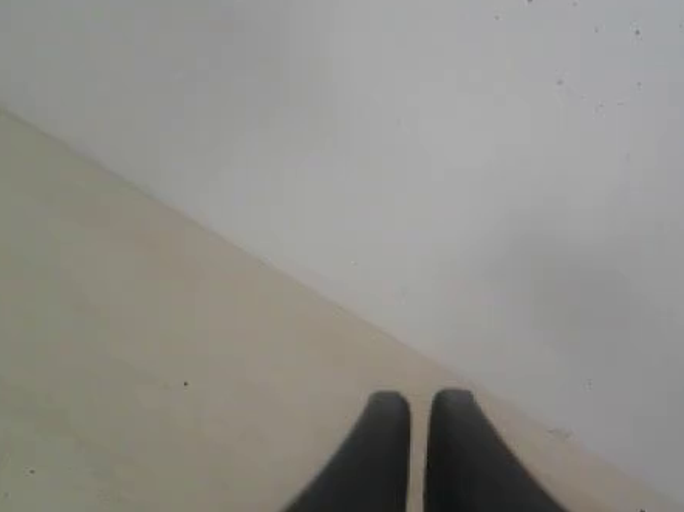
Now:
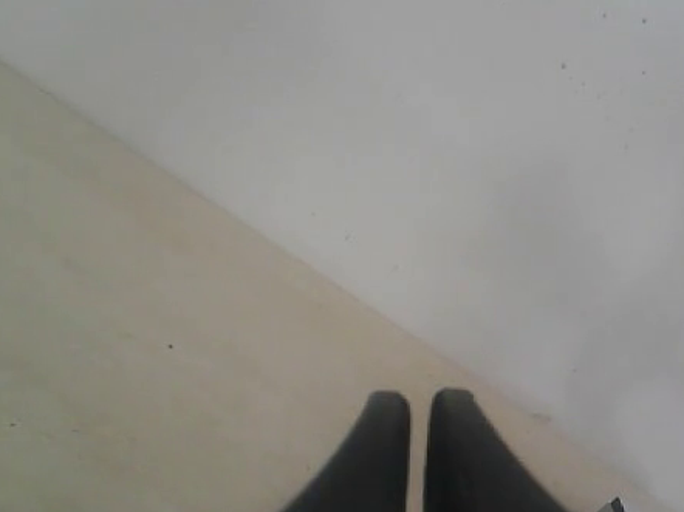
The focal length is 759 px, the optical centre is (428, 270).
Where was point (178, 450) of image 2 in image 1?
[197, 488]
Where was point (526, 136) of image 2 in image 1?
[528, 154]
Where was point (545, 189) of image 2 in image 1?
[549, 205]
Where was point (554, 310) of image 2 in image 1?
[566, 324]
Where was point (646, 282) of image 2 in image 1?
[656, 291]
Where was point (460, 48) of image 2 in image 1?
[456, 71]
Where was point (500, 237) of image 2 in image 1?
[507, 255]
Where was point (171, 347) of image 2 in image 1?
[185, 384]
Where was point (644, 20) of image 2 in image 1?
[637, 32]
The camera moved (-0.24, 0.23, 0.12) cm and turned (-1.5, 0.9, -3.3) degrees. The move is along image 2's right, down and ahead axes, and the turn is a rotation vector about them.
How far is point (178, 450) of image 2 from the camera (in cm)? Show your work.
Match in image 1: (197, 488)
Lens distortion: small
Without the rotation = (197, 488) rotated by (1.5, -0.9, 3.3) degrees = (174, 454)
Shift in x = 174 − 178 = -4 px, too small to triangulate
Depth ≈ 40.8 cm
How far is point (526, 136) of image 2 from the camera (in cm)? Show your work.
Match in image 1: (528, 154)
Lens distortion: small
Without the rotation = (528, 154) rotated by (1.5, -0.9, 3.3) degrees = (523, 139)
Shift in x = 523 − 526 = -3 px, too small to triangulate
Depth ≈ 62.1 cm
